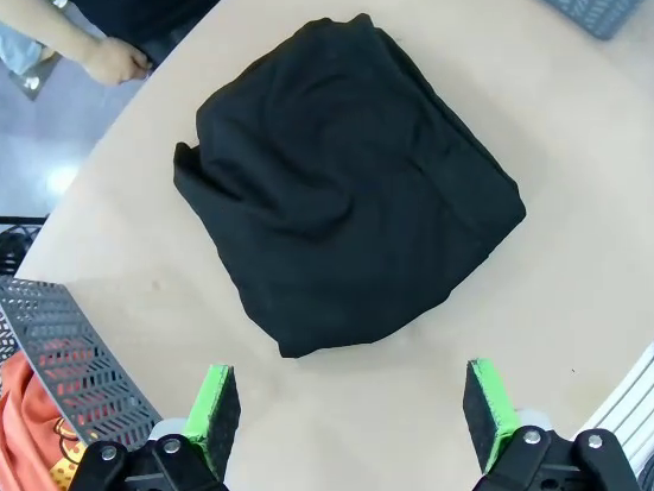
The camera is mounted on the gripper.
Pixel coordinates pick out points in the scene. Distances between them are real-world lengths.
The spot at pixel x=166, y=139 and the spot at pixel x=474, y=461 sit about 45.8 cm from each other.
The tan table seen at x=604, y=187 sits 34.3 cm from the camera.
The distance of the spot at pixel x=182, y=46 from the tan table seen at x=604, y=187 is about 48.0 cm.
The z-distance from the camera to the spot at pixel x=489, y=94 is 37.1 cm.
